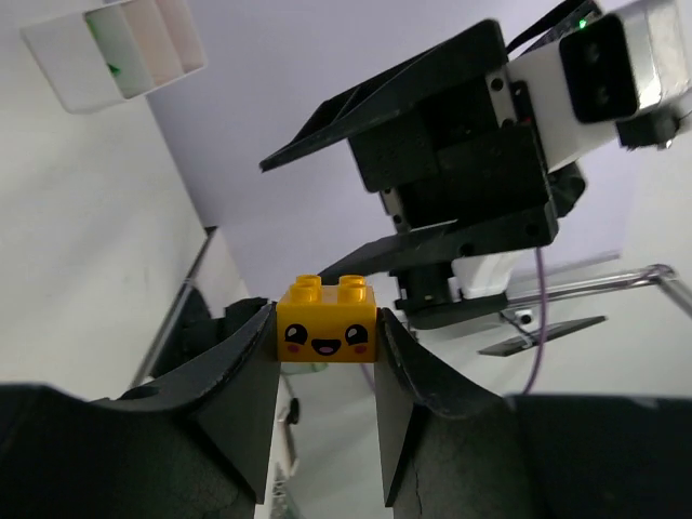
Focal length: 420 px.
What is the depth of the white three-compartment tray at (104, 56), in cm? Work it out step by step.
Physical span ≈ 19.7 cm
Edges: (45, 74), (194, 24)
Span in the image = √((194 - 45)² + (74 - 24)²) = 157 px
Distance = focal length × physical span / span in the image = 420 × 19.7 / 157 = 52.7 cm
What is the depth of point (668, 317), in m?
1.120
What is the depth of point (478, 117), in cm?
21.8
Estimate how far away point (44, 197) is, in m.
0.427
